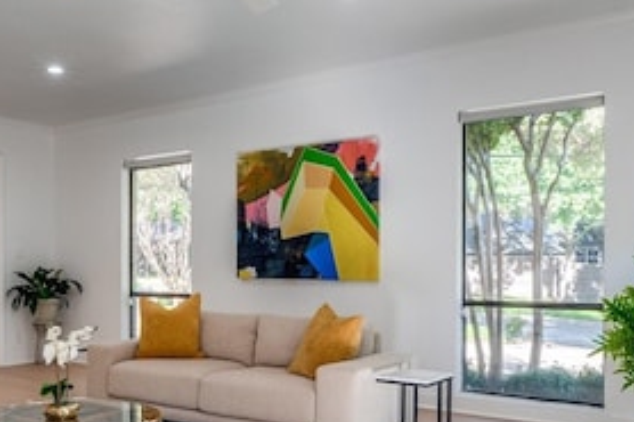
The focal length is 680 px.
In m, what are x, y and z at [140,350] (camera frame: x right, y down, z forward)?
(-1.34, 1.05, 4.90)

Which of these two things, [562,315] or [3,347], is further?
[3,347]

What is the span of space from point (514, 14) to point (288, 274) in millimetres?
2738

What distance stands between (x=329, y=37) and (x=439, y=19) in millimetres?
782

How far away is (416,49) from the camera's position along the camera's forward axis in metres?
5.62

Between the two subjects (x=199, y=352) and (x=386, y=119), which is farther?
(x=386, y=119)

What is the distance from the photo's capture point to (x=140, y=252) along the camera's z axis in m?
7.43

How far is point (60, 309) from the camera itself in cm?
770

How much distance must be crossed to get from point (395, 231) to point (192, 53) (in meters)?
2.18

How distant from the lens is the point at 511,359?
532cm

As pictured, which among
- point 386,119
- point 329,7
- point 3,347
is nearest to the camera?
point 329,7

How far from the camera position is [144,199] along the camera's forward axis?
7434 millimetres

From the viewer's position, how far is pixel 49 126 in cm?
794

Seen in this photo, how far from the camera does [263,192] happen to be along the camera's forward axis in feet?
20.9

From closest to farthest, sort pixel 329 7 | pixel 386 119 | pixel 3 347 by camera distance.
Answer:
pixel 329 7, pixel 386 119, pixel 3 347

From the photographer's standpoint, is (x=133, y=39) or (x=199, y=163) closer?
(x=133, y=39)

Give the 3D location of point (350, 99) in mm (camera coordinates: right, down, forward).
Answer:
(250, -939, 6055)

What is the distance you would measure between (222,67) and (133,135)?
200cm

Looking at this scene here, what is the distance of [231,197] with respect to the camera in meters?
6.62

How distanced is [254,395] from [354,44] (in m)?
2.82

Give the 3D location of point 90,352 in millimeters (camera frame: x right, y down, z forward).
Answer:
(-1691, 1049, 4778)

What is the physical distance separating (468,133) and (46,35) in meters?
3.31

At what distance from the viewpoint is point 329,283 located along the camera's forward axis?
6.00m
